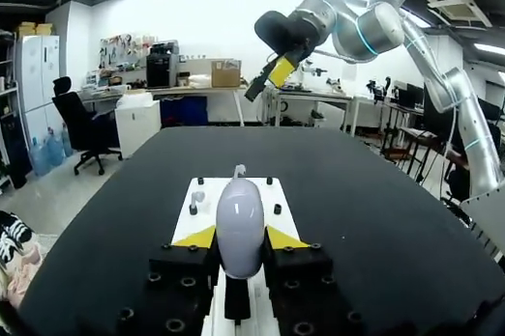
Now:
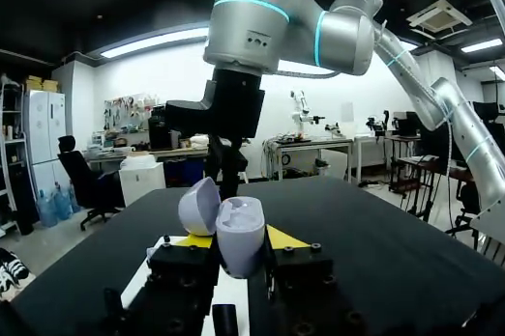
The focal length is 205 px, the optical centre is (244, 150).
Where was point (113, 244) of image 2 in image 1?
[137, 191]
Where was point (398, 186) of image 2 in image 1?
[388, 153]
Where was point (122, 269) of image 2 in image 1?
[157, 219]
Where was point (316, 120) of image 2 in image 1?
[318, 72]
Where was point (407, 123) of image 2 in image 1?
[407, 94]
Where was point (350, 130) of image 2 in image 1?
[350, 88]
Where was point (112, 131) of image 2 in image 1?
[107, 70]
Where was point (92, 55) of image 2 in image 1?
out of view
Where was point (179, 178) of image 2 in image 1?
[175, 116]
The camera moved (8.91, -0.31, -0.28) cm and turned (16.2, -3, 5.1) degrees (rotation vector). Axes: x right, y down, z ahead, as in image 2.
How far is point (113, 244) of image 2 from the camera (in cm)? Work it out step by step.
Same point in image 1: (137, 191)
Lens distortion: too large to triangulate
Depth ≈ 30.8 cm
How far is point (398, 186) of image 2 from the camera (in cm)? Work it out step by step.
Same point in image 1: (388, 153)
Lens distortion: too large to triangulate
Depth ≈ 214.8 cm
